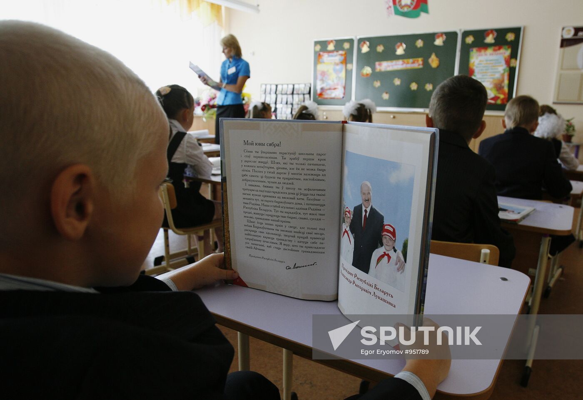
which is larger the book page with text or the portrait photo in book at pixel (377, 217) -> The book page with text.
For a two-finger grasp, how wide is the book page with text? Round it. -> 18 centimeters.
Does the open book at pixel (327, 211) fit in 20 centimeters of space side to side? -> No.
